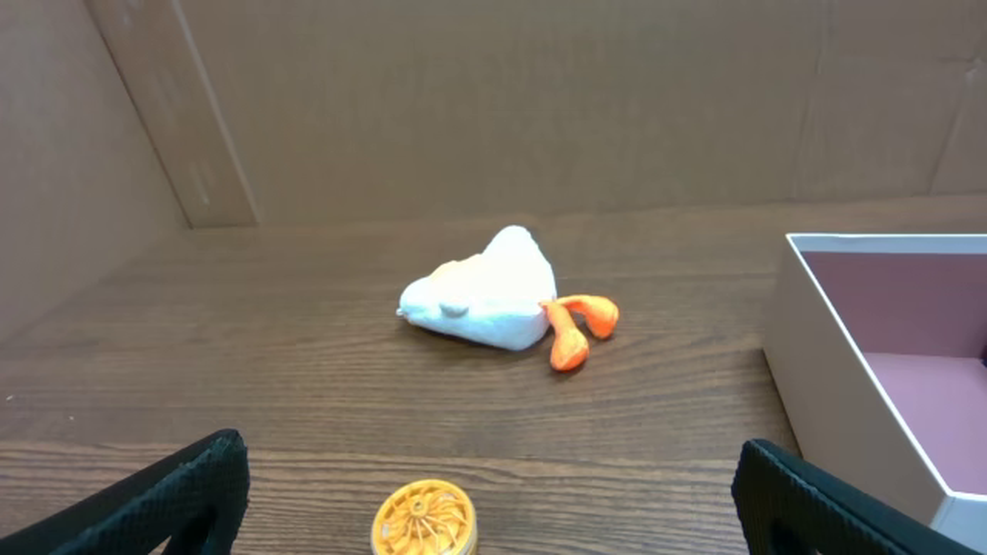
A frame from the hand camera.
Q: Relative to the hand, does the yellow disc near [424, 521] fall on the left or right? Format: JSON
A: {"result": "left"}
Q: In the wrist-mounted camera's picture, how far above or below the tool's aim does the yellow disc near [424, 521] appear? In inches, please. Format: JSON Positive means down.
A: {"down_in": 5.5}
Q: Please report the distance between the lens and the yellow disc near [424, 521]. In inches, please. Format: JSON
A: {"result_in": 9.6}
